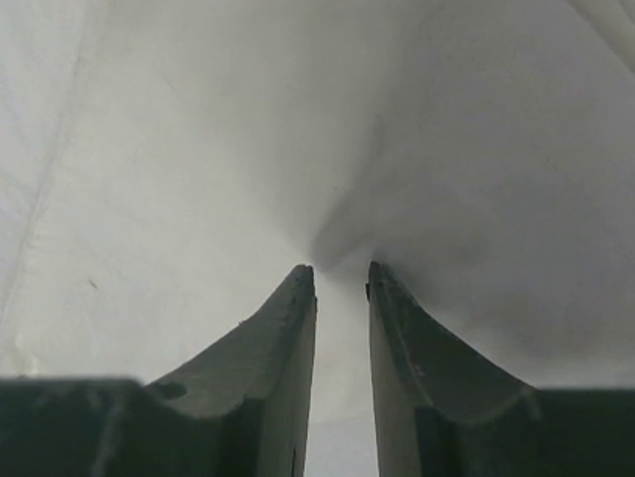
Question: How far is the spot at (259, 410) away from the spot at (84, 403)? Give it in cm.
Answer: The distance from the spot at (259, 410) to the spot at (84, 403) is 3.2 cm.

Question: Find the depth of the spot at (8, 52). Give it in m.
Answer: In camera coordinates, the spot at (8, 52) has a depth of 0.182 m.

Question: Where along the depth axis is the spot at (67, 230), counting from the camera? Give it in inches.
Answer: The spot at (67, 230) lies at roughly 9.5 in from the camera.

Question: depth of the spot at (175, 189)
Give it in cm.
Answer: From the lens, the spot at (175, 189) is about 17.8 cm away.

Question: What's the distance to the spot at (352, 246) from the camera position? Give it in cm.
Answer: From where the picture was taken, the spot at (352, 246) is about 14.9 cm away.

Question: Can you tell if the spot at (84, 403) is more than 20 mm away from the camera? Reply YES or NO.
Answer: YES

